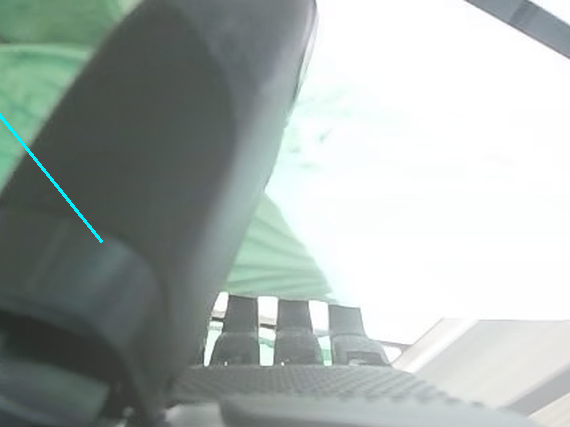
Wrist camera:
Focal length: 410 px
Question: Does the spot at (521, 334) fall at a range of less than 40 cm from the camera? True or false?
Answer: True

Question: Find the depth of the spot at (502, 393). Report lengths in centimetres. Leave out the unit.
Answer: 28.8

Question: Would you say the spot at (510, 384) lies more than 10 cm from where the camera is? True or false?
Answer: True

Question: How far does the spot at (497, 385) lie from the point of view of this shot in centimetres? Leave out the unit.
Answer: 29.2

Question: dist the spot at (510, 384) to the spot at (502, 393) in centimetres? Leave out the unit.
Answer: 1.0

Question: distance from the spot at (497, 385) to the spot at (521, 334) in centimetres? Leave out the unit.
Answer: 4.0

